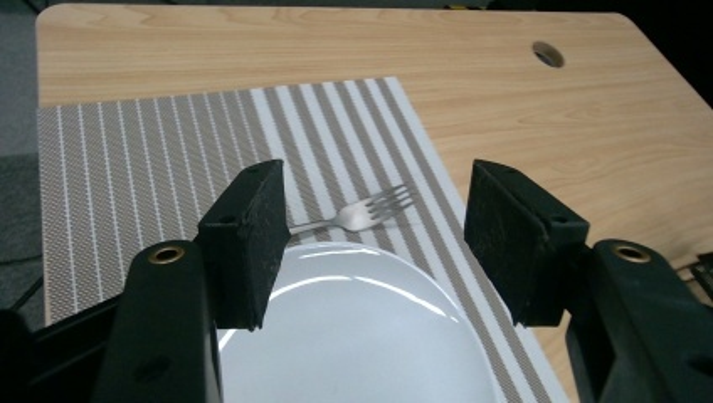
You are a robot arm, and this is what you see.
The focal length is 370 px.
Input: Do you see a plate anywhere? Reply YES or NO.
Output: YES
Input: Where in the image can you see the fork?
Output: (362, 217)
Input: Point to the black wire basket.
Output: I'd need a view that shows the black wire basket, and this one doesn't.
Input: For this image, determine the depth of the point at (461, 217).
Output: The camera is 32 cm from the point at (461, 217).
